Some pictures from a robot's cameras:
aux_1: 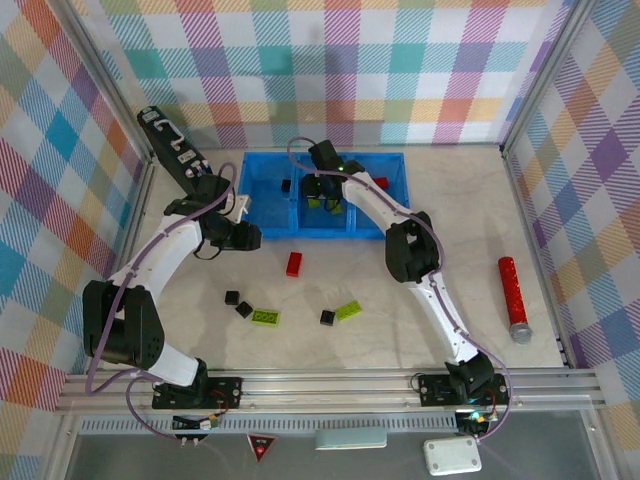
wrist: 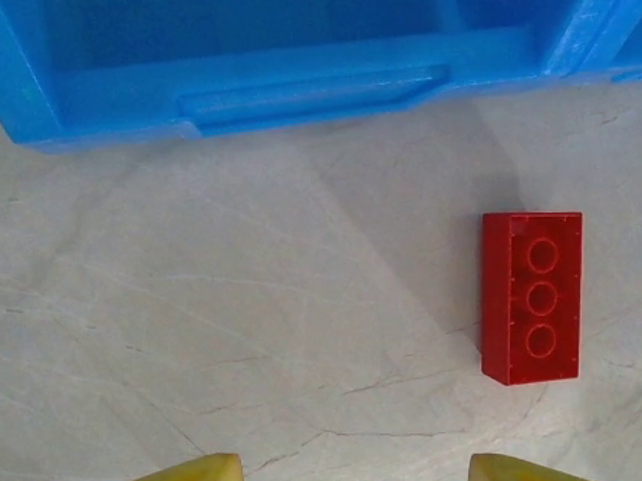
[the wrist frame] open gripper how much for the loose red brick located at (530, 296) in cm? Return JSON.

{"answer_cm": 3.7}

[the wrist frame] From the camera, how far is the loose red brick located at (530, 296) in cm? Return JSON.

{"answer_cm": 21.1}

